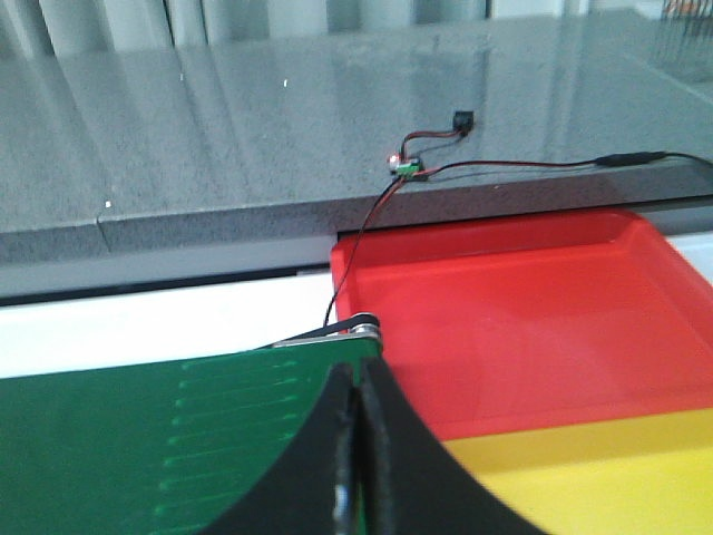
Input: To put the yellow strip near (635, 474) where the red tray near (526, 322) is, should it go right or left in the photo?
Output: left
Input: Image question: is the yellow strip near (635, 474) up or down from the red tray near (526, 322)?
Output: down
